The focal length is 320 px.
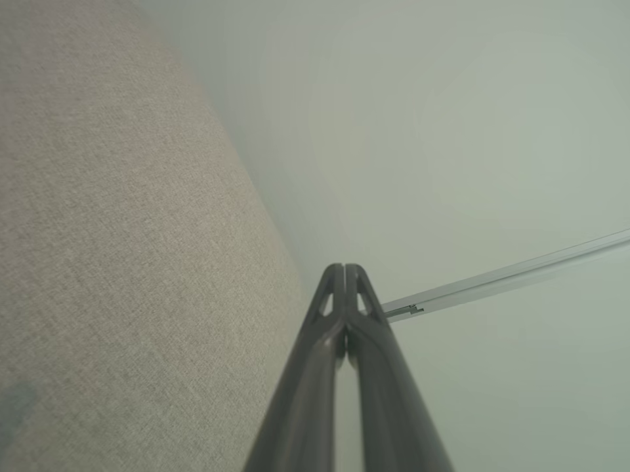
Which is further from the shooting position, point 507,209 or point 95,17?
point 507,209

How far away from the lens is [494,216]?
27.95 inches

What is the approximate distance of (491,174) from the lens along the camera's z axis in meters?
0.682

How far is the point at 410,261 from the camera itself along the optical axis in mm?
777

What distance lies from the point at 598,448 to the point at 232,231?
4.328 feet

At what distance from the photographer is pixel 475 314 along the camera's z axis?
80.4cm

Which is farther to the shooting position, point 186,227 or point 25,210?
point 186,227

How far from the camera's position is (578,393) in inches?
32.59

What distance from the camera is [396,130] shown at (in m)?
0.687

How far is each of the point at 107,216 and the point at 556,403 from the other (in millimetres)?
1177

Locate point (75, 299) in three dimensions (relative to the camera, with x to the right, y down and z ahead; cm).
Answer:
(-12.2, 3.3, 17.3)

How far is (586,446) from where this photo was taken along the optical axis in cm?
88.0

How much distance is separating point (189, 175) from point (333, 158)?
1.499ft

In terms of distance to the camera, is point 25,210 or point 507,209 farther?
point 507,209

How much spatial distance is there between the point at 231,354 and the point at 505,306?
0.775 meters

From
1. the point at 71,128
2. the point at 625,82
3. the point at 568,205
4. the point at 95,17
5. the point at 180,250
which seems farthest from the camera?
the point at 568,205

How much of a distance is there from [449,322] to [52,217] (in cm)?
85.0

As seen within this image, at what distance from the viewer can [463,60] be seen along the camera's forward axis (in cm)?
59.2

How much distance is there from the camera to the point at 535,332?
793mm

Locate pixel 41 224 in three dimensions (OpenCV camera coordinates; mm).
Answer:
(-138, -6, 174)

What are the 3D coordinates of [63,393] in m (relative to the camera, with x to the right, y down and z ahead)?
(-0.115, 0.072, 0.152)

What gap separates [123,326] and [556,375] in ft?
3.522

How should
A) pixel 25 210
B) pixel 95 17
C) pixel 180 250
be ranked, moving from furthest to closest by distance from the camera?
pixel 95 17, pixel 180 250, pixel 25 210
